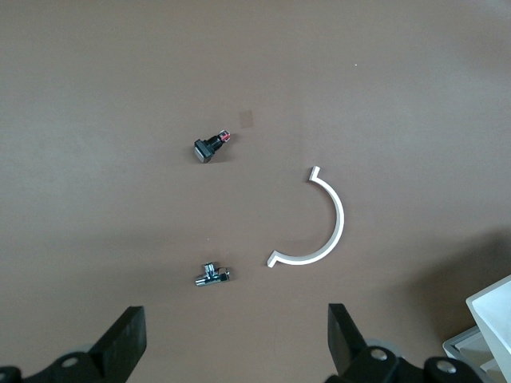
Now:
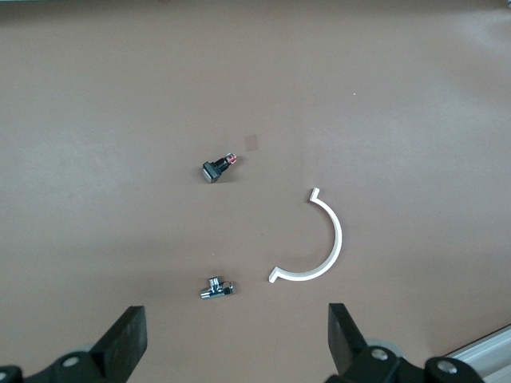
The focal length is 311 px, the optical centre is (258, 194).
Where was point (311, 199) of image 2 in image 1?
[311, 178]
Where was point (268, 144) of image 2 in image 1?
[264, 120]
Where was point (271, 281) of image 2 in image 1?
[270, 266]
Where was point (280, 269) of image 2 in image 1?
[279, 253]
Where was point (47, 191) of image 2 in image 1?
[26, 175]
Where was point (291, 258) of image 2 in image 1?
[290, 241]
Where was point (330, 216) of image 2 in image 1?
[331, 196]
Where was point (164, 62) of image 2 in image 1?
[150, 32]
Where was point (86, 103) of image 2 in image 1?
[65, 77]
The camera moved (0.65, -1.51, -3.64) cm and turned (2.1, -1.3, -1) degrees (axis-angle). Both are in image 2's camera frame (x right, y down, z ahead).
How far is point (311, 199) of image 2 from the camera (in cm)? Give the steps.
Same point in image 1: (311, 178)
Lens distortion: small
Corrected for the turn = (311, 178) rotated by (-2.1, 1.3, 1) degrees = (318, 190)
Shift in y = 190 - 199 = -9 px, too small to triangulate
Estimated depth ≈ 58.2 cm
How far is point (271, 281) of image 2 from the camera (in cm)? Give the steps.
Same point in image 1: (270, 266)
Lens distortion: small
Corrected for the turn = (270, 266) rotated by (-2.1, 1.3, 1) degrees = (276, 278)
Shift in x = 276 - 271 = 5 px, too small to triangulate
Estimated depth ≈ 58.9 cm
